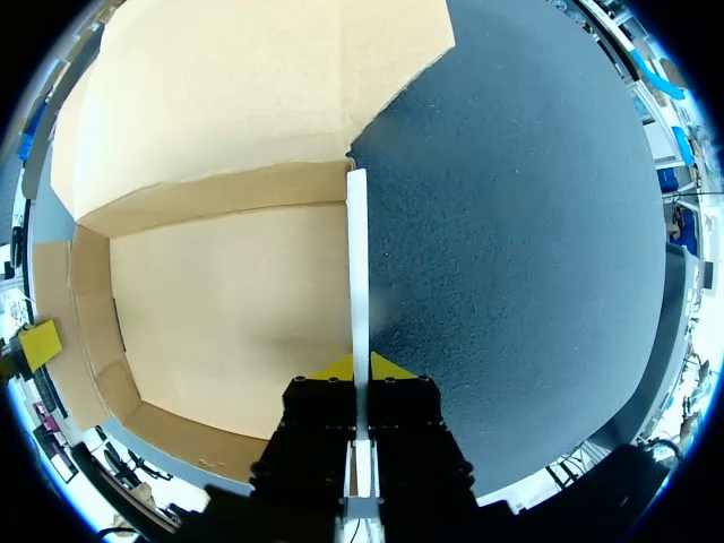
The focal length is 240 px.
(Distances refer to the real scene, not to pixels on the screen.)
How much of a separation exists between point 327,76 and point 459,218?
109 mm

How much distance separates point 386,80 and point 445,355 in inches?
6.09

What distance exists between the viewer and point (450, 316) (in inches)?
4.47

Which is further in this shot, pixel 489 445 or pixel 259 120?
pixel 489 445

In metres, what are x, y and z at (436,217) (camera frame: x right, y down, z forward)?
(0.034, -0.026, 0.109)

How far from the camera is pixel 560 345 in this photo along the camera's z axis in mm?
120

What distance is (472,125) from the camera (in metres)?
0.10

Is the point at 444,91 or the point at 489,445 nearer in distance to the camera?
the point at 444,91

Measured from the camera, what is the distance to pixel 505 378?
0.12 metres

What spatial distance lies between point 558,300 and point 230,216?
0.20m

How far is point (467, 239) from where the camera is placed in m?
0.11

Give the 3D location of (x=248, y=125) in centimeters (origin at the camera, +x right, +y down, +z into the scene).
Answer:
(-6.4, -8.2, 10.2)

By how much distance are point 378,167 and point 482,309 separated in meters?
0.09

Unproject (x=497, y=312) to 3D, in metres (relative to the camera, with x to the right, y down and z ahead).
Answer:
(0.073, 0.022, 0.115)

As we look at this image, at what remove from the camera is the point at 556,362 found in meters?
0.12

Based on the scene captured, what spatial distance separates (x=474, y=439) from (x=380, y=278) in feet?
0.44

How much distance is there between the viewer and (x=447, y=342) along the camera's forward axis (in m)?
0.12

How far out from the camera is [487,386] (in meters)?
0.12

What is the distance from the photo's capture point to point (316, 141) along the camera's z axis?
0.10 meters

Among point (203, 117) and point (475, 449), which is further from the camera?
point (475, 449)

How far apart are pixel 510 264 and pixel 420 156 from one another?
7.5 centimetres
